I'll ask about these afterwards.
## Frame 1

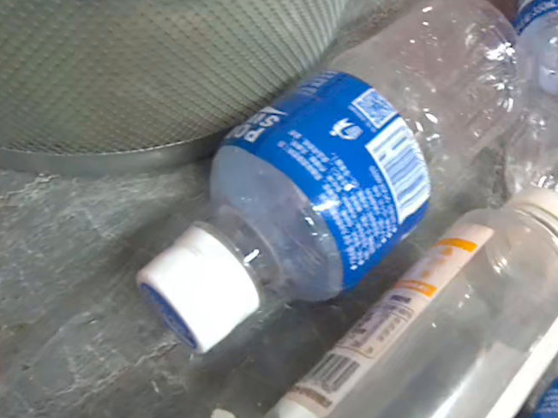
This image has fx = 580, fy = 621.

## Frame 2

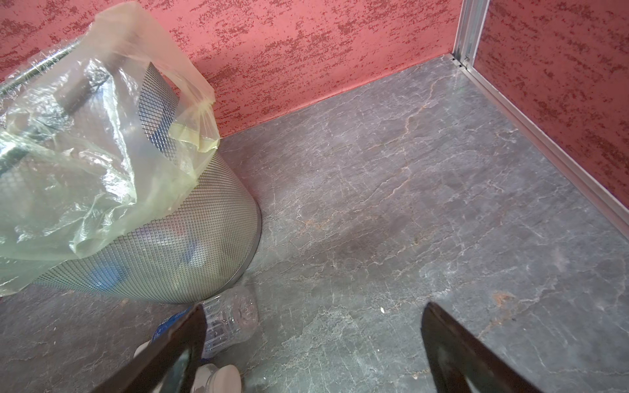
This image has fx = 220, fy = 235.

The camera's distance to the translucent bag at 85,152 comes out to 142 mm.
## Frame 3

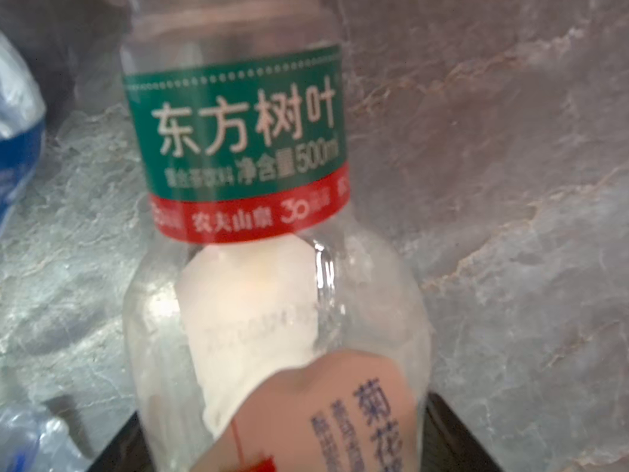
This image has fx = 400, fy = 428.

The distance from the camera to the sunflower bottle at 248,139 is 62 mm.
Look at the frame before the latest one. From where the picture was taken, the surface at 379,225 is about 331 mm away.
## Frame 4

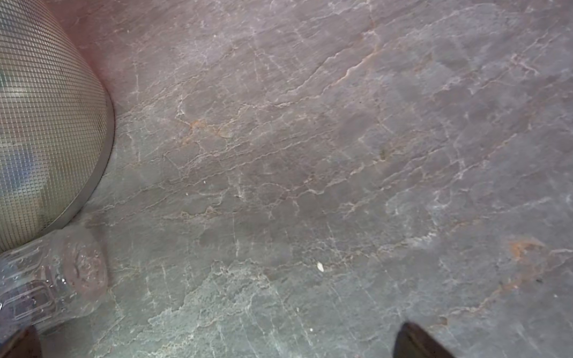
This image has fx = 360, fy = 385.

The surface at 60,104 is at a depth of 256 mm.
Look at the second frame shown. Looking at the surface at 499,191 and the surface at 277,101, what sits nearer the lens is the surface at 499,191.
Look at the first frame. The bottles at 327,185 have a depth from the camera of 176 mm.
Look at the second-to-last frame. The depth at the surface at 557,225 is 141 mm.
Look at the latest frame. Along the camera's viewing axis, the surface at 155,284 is 283 mm out.
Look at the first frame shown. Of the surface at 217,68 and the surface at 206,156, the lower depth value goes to the surface at 217,68.
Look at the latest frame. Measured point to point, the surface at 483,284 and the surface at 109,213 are 286 mm apart.
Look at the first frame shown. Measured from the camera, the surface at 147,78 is 191 mm away.
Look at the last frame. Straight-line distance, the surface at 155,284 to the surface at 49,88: 168 mm.
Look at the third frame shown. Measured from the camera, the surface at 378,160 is 121 mm away.
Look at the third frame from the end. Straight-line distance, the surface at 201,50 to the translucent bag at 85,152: 394 mm.
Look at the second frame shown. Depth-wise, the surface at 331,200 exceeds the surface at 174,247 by 122 mm.
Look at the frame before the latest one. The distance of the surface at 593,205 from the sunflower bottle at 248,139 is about 129 mm.
